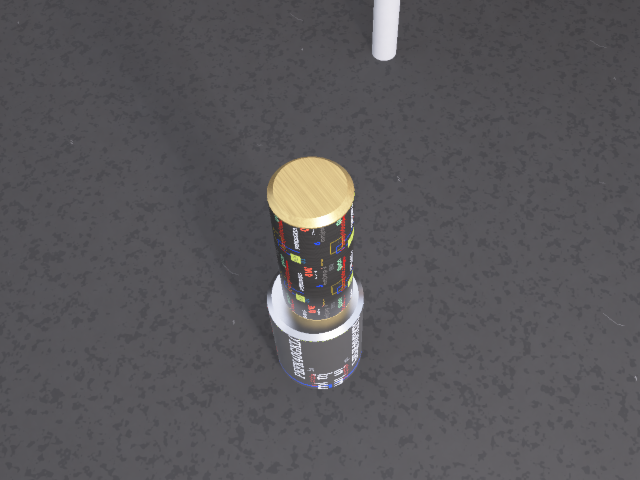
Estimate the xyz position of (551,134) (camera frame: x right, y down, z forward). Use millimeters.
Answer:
(246, -112, 753)

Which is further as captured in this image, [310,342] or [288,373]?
[288,373]

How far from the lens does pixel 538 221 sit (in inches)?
27.39

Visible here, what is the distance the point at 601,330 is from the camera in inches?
24.92

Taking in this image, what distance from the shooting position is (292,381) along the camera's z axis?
617 millimetres

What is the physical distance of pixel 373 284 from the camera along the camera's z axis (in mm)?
665

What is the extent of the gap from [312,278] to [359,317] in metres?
0.084

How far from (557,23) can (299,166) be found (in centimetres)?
54.5

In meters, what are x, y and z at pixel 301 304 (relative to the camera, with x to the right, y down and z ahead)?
(-0.013, 0.046, 0.504)

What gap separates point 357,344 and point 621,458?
233 mm

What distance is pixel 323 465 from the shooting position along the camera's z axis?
57.8 centimetres

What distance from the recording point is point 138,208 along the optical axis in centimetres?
71.9

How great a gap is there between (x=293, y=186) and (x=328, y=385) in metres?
0.237

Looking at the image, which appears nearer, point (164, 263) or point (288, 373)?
point (288, 373)

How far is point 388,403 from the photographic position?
0.604 metres

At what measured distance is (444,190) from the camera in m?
0.719

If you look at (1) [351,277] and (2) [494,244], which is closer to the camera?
(1) [351,277]
